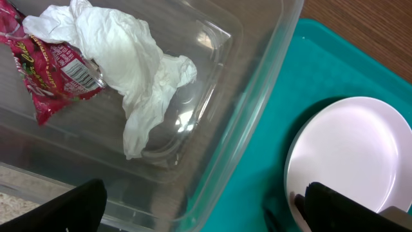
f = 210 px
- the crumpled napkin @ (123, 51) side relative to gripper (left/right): left
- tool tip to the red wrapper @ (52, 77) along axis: 9 centimetres
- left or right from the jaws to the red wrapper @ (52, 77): left
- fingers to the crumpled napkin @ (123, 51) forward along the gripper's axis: 9 centimetres
